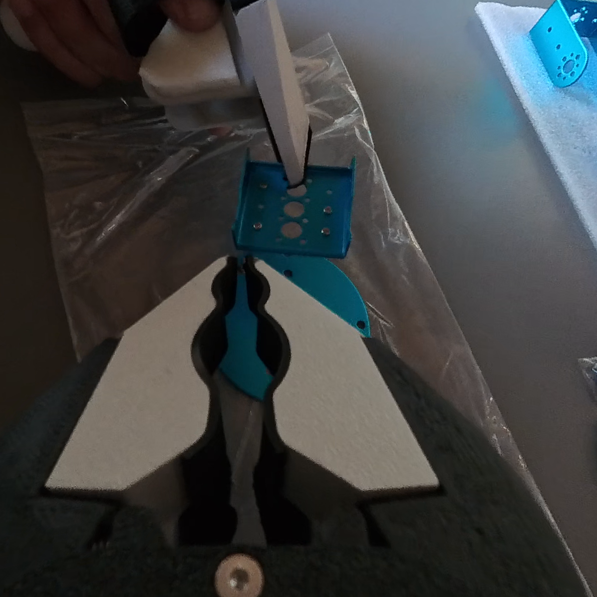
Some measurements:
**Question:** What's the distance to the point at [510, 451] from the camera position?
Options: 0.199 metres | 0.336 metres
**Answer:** 0.199 metres

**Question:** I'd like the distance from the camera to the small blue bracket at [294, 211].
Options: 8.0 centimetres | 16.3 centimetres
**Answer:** 16.3 centimetres

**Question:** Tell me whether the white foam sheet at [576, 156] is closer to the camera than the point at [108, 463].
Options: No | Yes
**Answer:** No

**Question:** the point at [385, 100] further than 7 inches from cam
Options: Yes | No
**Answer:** Yes

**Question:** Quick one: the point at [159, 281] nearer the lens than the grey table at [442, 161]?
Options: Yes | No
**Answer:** Yes

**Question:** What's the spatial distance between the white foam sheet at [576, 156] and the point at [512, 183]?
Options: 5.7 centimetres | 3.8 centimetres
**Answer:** 5.7 centimetres

